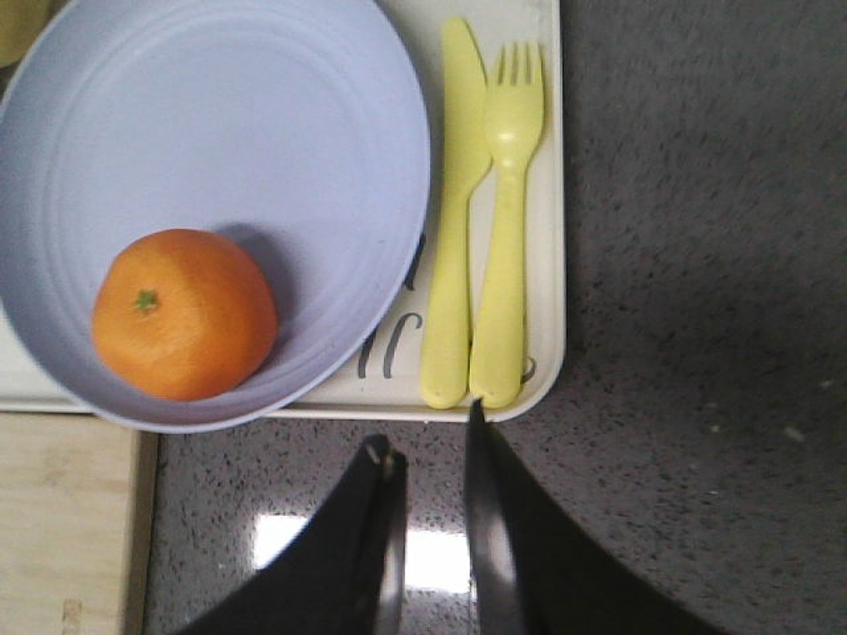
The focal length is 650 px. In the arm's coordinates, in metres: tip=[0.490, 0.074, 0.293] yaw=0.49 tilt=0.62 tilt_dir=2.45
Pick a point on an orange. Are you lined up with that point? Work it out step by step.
Orange: at (183, 318)
Spot straight below the gripper: (540, 455)
Offset right in the picture ≈ -0.124 m
Offset up in the picture ≈ 0.056 m
Picture right, in the arm's axes = (cos(yaw), sin(yaw)) = (cos(0.49), sin(0.49)) = (0.882, 0.471)
Picture up, in the arm's axes = (-sin(yaw), cos(yaw)) = (-0.471, 0.882)
Move = offset right × picture right + offset up × picture up = -0.124 × (0.882, 0.471) + 0.056 × (-0.471, 0.882) = (-0.136, -0.009) m
Target = tip + move = (0.490, 0.074) + (-0.136, -0.009) = (0.354, 0.065) m
Length of the move = √((-0.136)² + (-0.009)²) = 0.136 m
Lined up (within 0.02 m)? 0.136 ≥ 0.02, so no
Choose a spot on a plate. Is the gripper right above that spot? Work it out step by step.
Plate: at (260, 122)
Spot straight below the gripper: (540, 455)
Offset right in the picture ≈ -0.125 m
Offset up in the picture ≈ 0.164 m
Picture right, in the arm's axes = (cos(yaw), sin(yaw)) = (cos(0.49), sin(0.49)) = (0.882, 0.471)
Picture up, in the arm's axes = (-sin(yaw), cos(yaw)) = (-0.471, 0.882)
Move = offset right × picture right + offset up × picture up = -0.125 × (0.882, 0.471) + 0.164 × (-0.471, 0.882) = (-0.187, 0.086) m
Target = tip + move = (0.490, 0.074) + (-0.187, 0.086) = (0.303, 0.160) m
Length of the move = √((-0.187)² + 0.086²) = 0.206 m
Lined up (within 0.02 m)? 0.206 ≥ 0.02, so no
